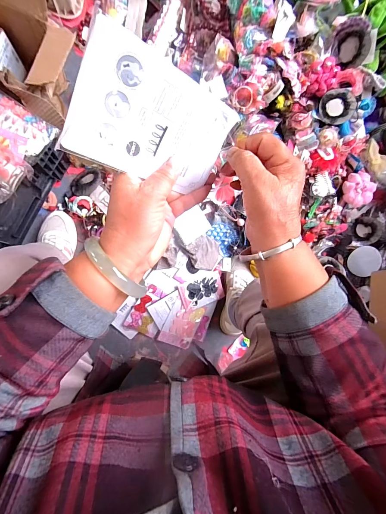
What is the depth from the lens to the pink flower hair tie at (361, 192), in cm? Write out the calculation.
Opposite edges: (359, 171), (359, 207)
Real size parallel to the image plane ≈ 11.0 cm
Size in pixels = 207 − 171 = 36 px
Focal length ≈ 260 px
Distance from the camera = focal length × real size / size in pixels = 260 × 11.0 / 36 = 79.4 cm
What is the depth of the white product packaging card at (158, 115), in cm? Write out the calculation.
Opposite edges: (82, 60), (238, 122)
Real size parallel to the image plane ≈ 15.2 cm
Size in pixels = √((238 − 82)² + (122 − 60)²) = 168 px
Distance from the camera = focal length × real size / size in pixels = 260 × 15.2 / 168 = 23.5 cm
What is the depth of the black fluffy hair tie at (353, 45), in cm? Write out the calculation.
Opposite edges: (354, 16), (353, 67)
Real size parallel to the image plane ≈ 13.2 cm
Size in pixels = √((354 − 353)² + (67 − 16)²) = 51 px
Distance from the camera = focal length × real size / size in pixels = 260 × 13.2 / 51 = 67.3 cm
